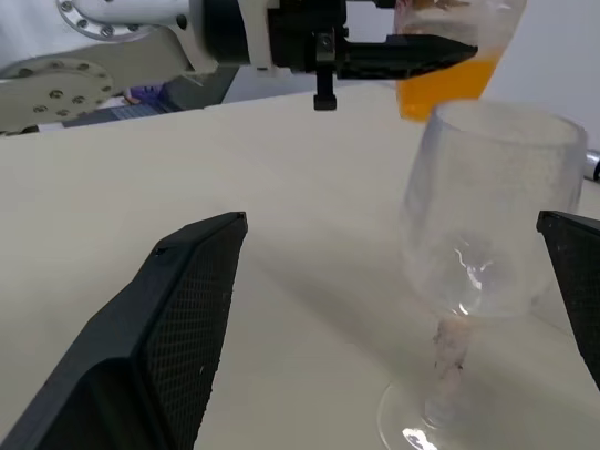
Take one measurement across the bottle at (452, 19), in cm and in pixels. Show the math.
True size: about 5.9 cm
Edges: (394, 19), (519, 19)
Apparent size = 519 - 394 = 125 px
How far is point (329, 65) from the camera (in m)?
0.21
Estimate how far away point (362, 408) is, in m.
0.25
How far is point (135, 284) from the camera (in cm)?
6.8
